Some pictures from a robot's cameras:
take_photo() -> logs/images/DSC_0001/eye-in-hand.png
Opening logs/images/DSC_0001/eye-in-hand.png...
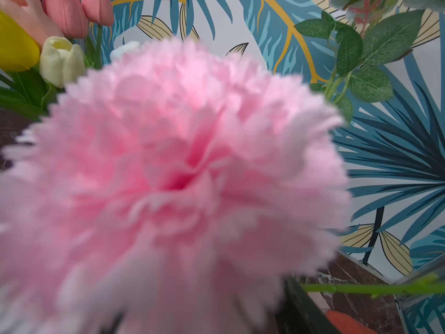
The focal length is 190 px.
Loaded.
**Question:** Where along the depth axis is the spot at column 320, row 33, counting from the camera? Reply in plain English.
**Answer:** The distance between the lens and the spot at column 320, row 33 is 8.4 inches.

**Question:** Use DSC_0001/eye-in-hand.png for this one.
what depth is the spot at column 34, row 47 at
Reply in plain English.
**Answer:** In camera coordinates, the spot at column 34, row 47 has a depth of 6.0 inches.

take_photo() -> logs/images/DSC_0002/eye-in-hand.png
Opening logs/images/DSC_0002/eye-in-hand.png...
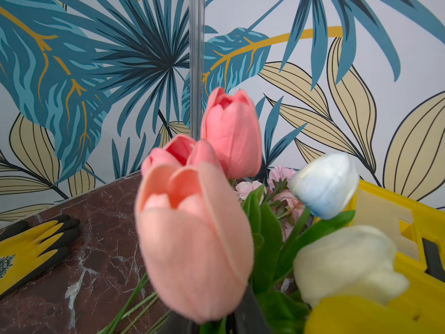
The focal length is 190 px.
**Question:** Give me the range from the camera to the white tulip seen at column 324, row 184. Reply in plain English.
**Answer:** The range from the camera to the white tulip seen at column 324, row 184 is 4.6 inches.

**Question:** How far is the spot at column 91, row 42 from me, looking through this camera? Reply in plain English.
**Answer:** The range from the camera to the spot at column 91, row 42 is 15.9 inches.

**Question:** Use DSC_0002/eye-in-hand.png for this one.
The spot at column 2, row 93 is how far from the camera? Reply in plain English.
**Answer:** The spot at column 2, row 93 appears at a camera distance of 13.6 inches.

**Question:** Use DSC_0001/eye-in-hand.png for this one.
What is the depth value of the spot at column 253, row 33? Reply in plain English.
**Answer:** The picture puts the spot at column 253, row 33 at a depth of 17.8 inches.

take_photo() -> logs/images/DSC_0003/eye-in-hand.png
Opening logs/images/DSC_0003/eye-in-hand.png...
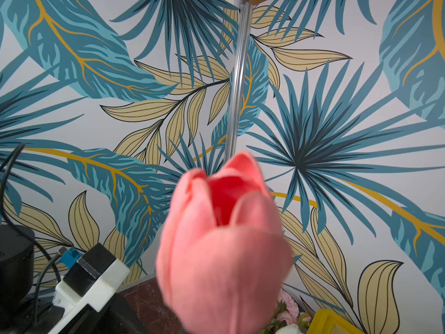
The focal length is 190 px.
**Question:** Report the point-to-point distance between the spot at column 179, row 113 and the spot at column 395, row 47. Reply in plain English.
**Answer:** As the crow flies, the spot at column 179, row 113 to the spot at column 395, row 47 is 22.6 inches.

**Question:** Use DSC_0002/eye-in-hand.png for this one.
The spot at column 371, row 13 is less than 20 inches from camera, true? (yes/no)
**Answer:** yes

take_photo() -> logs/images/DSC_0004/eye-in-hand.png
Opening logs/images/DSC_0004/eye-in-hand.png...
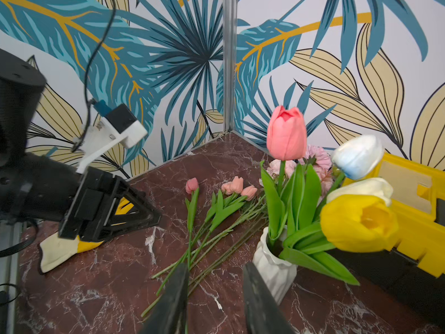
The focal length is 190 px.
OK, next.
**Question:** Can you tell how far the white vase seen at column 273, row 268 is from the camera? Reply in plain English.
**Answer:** From where the picture was taken, the white vase seen at column 273, row 268 is about 9.6 inches away.

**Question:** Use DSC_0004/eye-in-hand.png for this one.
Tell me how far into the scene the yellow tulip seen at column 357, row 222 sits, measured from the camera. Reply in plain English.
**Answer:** The estimated depth of the yellow tulip seen at column 357, row 222 from the camera is 4.5 inches.

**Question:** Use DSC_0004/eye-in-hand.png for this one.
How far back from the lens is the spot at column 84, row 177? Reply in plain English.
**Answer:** The spot at column 84, row 177 sits 6.9 inches from the camera.

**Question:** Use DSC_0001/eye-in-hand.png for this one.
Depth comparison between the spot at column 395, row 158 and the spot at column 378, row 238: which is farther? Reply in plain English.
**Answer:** In terms of distance to the camera, between the spot at column 395, row 158 and the spot at column 378, row 238 the larger belongs to the spot at column 378, row 238.

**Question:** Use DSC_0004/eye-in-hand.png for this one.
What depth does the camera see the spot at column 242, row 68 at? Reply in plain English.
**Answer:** The depth of the spot at column 242, row 68 is 26.1 inches.

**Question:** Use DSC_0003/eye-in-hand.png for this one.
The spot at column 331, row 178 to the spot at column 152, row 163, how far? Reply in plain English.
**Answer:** From the spot at column 331, row 178 to the spot at column 152, row 163 it is 21.9 inches.

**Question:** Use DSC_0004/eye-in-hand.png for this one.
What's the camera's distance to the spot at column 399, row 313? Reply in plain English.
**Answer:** From the lens, the spot at column 399, row 313 is about 13.7 inches away.

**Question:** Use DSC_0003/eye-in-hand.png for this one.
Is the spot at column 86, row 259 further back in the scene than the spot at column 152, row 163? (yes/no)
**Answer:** no

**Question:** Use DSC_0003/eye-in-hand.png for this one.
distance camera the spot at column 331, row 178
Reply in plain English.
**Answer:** From the lens, the spot at column 331, row 178 is about 20.9 inches away.

